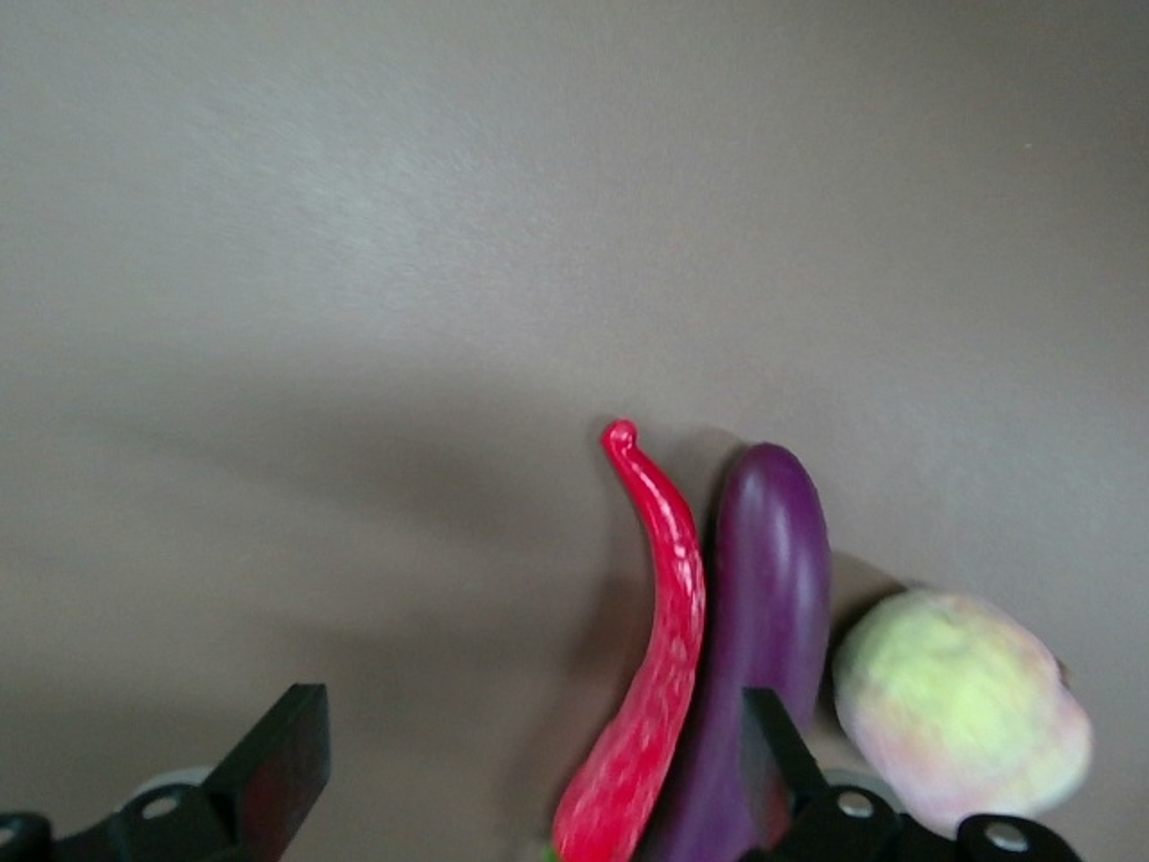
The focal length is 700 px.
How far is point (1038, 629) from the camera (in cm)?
29.4
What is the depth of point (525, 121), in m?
0.219
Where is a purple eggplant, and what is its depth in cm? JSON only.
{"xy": [767, 588], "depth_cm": 23.2}
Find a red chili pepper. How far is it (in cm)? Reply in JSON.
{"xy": [613, 791], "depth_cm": 24.4}
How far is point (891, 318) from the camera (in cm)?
25.6
